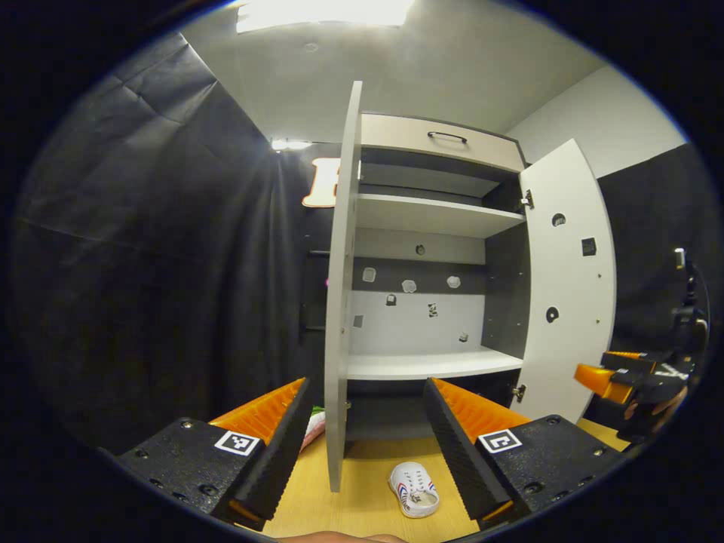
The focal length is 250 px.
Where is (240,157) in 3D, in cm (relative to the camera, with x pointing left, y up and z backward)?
(49.0, 52.0, -77.6)

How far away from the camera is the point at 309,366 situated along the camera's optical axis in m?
0.917

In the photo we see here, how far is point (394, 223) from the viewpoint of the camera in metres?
0.690

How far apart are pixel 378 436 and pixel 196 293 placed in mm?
649

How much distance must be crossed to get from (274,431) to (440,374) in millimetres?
475

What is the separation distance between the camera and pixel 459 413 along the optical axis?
0.325 feet

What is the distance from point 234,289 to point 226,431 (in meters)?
0.792

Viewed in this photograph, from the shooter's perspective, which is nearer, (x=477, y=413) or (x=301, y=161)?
(x=477, y=413)

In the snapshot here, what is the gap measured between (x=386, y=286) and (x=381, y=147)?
0.463 meters

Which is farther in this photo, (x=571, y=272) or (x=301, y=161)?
(x=301, y=161)

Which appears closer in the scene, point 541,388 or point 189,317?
point 541,388

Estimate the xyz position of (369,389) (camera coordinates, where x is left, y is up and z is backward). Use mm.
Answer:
(-22, -438, -702)

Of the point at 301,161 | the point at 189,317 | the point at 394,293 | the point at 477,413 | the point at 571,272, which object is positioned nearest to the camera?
the point at 477,413

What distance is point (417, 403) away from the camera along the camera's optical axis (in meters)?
0.638

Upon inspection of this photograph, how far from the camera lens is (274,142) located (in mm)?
1076

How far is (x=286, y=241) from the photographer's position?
946 mm

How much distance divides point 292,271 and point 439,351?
2.133 ft

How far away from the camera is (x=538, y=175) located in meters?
0.447

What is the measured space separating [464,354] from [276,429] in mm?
688

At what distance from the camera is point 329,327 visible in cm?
23.5

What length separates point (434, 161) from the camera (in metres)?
0.575

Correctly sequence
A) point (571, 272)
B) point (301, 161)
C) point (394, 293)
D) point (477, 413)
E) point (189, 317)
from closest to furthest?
1. point (477, 413)
2. point (571, 272)
3. point (189, 317)
4. point (394, 293)
5. point (301, 161)

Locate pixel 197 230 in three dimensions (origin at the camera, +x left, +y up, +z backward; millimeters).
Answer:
(490, 139, -586)
